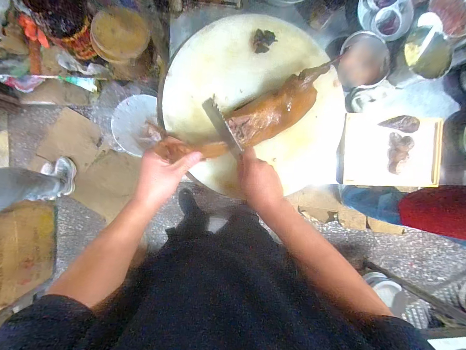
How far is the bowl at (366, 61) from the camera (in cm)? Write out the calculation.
Edge pixels: (363, 30), (363, 88)
Real span ≈ 18.5 cm
Span in the image = 88 − 30 = 58 px
Focal length ≈ 210 px
Depth = focal length × real span ÷ span in the image = 210 × 18.5 ÷ 58 = 67.0 cm
